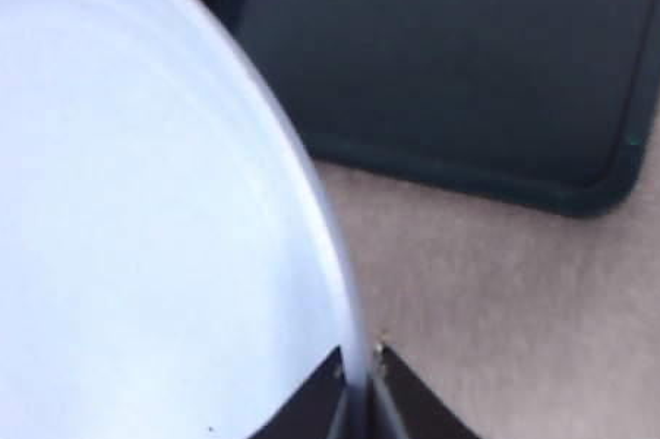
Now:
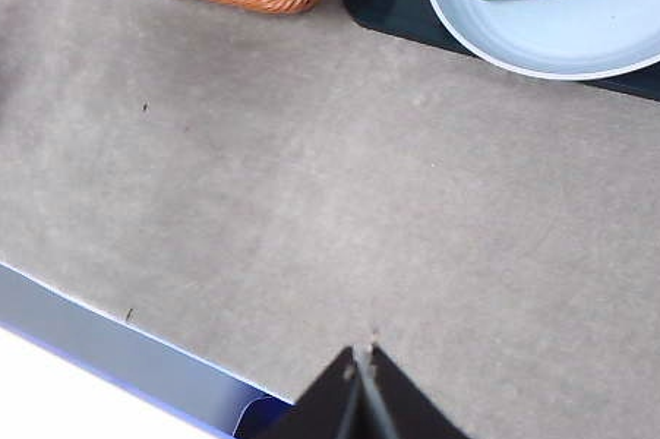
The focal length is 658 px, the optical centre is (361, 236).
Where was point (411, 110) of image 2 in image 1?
hidden
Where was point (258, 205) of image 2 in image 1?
hidden
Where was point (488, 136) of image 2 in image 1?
hidden
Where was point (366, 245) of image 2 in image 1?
hidden
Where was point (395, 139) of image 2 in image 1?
hidden
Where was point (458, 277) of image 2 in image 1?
out of view
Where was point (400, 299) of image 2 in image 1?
out of view
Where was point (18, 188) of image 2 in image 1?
out of view
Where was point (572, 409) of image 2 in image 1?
out of view
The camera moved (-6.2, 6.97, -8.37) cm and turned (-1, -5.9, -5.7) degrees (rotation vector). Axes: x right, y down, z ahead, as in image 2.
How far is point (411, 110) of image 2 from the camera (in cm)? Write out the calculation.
Match in image 1: hidden, so can't triangulate
Estimated depth ≈ 43.8 cm
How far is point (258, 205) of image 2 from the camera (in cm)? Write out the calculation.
Match in image 1: hidden, so can't triangulate
Estimated depth ≈ 45.6 cm
